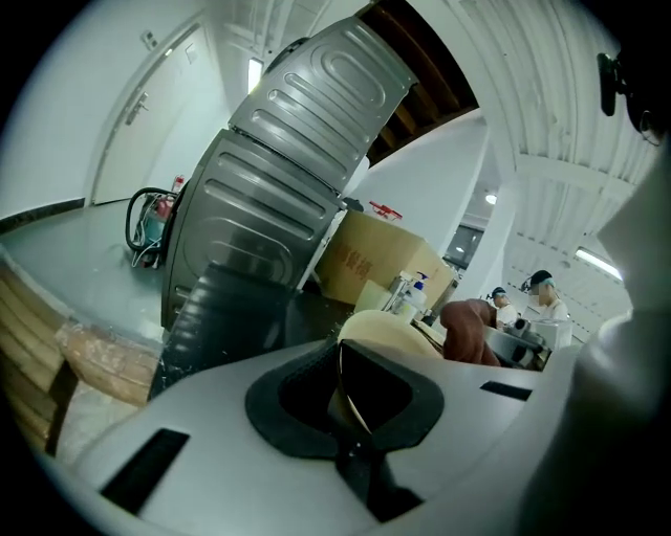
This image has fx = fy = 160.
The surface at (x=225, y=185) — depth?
It's roughly 41.0cm from the lens.

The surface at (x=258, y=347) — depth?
It's roughly 16.5cm from the lens.

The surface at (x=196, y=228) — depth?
It's roughly 41.4cm from the lens.

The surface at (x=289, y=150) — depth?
It's roughly 44.7cm from the lens.

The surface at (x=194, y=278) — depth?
It's roughly 46.3cm from the lens.

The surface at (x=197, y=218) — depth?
It's roughly 40.4cm from the lens.

